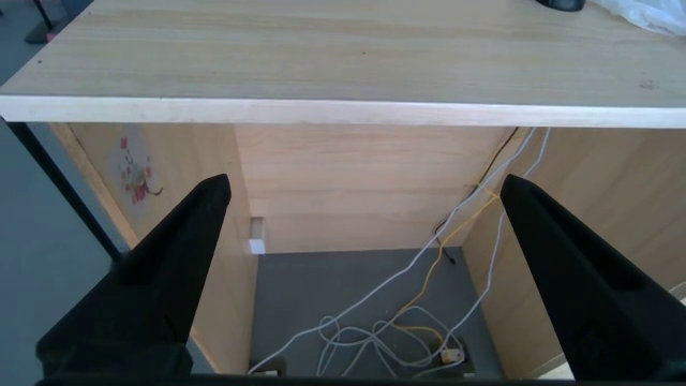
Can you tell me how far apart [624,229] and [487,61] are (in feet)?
1.886

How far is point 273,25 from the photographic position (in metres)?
0.312

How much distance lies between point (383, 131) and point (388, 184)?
19.1 centimetres

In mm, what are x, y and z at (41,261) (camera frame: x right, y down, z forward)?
(-988, 197, 1184)

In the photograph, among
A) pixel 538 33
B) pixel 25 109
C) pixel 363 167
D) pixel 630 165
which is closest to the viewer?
pixel 25 109

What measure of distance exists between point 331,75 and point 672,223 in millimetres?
644

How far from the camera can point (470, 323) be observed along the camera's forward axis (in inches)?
43.81

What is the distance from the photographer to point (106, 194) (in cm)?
36.2

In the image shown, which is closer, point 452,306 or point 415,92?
point 415,92

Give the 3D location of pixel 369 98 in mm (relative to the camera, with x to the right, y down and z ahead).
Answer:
(23, -74, 253)

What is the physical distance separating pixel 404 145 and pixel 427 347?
0.614 metres

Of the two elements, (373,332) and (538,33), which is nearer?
(538,33)

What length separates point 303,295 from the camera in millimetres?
1119

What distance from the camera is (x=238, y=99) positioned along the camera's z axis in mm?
247

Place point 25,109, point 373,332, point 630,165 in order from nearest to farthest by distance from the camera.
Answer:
point 25,109 < point 630,165 < point 373,332

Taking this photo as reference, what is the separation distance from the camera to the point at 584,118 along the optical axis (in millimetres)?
273

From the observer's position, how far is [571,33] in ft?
1.081

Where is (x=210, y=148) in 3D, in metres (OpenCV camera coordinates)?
(-0.223, -0.093, 0.621)

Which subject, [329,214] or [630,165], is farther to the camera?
[329,214]

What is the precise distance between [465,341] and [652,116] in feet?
3.141

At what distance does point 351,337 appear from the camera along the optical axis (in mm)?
1062

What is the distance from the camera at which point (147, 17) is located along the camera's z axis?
1.032ft
